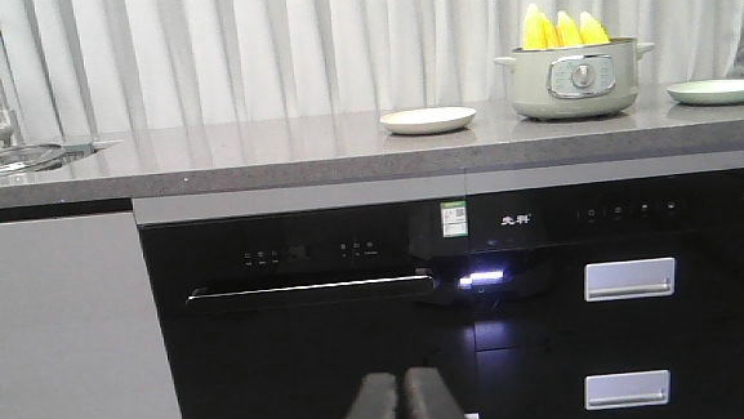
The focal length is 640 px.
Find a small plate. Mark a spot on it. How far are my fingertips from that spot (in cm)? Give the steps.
Where the fingertips would meet: pixel (398, 417), depth ≈ 12.0 cm
Small plate: pixel (405, 125), depth ≈ 121.2 cm
Forward = object depth − fingertip depth = 121.2 − 12.0 = 109.2 cm
Right of the fingertips ≈ 1.5 cm
Down from the fingertips ≈ -27.8 cm
Total distance = √(forward² + right² + down²) = √(109.2² + 1.5² + (-27.8)²) = 112.7 cm
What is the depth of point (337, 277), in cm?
117.8
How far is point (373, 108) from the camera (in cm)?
169.4
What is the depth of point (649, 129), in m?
1.076
